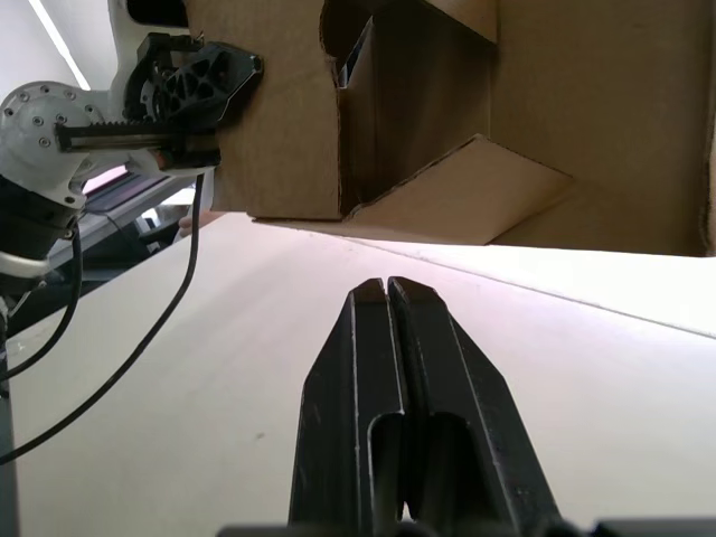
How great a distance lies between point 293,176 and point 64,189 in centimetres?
19.8

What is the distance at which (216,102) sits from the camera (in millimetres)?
153

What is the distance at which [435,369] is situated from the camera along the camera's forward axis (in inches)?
2.57

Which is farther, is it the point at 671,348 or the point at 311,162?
the point at 671,348

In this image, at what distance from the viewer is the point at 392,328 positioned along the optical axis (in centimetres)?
7.5

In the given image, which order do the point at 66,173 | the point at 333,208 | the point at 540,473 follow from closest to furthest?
the point at 540,473 → the point at 333,208 → the point at 66,173

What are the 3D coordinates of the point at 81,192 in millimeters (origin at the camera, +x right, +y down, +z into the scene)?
(-167, -46, 263)

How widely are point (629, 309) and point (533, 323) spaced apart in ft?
0.215

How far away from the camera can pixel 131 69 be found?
0.197 meters

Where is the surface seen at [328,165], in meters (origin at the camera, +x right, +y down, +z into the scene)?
(-0.007, -0.026, 0.110)

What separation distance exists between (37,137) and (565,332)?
13.73 inches

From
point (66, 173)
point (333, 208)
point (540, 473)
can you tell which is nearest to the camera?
point (540, 473)

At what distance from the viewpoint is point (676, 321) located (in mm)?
287

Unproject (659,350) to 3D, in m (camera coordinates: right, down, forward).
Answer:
(0.187, 0.051, 0.271)

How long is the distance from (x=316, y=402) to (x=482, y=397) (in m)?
0.024

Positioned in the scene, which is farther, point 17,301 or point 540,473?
point 17,301

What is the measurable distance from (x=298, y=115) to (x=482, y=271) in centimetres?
31.6

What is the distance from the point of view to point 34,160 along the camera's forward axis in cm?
23.9

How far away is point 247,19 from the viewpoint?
0.137m

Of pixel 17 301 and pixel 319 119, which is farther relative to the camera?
pixel 17 301

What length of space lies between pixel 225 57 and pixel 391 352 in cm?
12.1

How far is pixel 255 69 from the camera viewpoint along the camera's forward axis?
131 millimetres

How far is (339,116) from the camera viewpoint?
0.346ft
